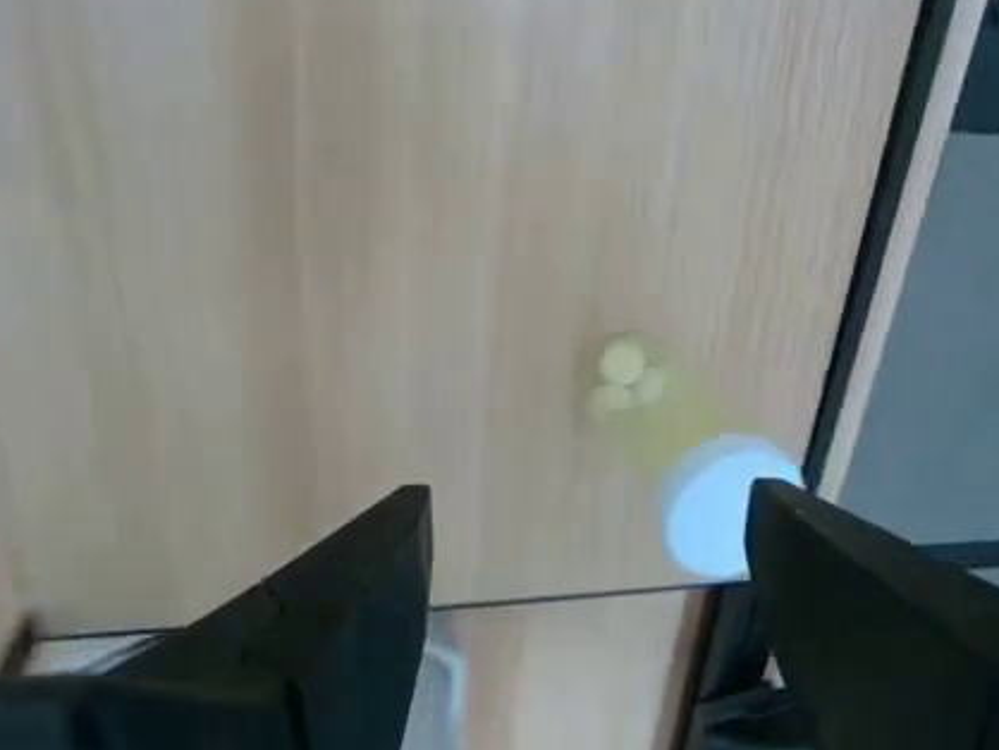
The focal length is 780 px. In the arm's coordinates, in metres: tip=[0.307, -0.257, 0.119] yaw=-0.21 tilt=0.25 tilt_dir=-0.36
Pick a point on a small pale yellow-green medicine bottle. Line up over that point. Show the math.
Small pale yellow-green medicine bottle: at (656, 412)
Spot straight below the gripper: (481, 337)
Gap right in the picture ≈ 0.045 m
Gap up in the picture ≈ -0.024 m
Picture right, in the arm's axes = (cos(yaw), sin(yaw)) = (cos(-0.21), sin(-0.21)) = (0.978, -0.208)
Picture up, in the arm's axes = (-sin(yaw), cos(yaw)) = (0.208, 0.978)
Move = gap right · picture right + gap up · picture up = 0.045 · (0.978, -0.208) + (-0.024) · (0.208, 0.978) = (0.039, -0.033) m
New position = tip + move = (0.307, -0.257) + (0.039, -0.033) = (0.346, -0.290) m
Distance to move = √(0.039² + (-0.033)²) = 0.051 m
Lined up already (within 0.02 m)? 0.051 ≥ 0.02, so no
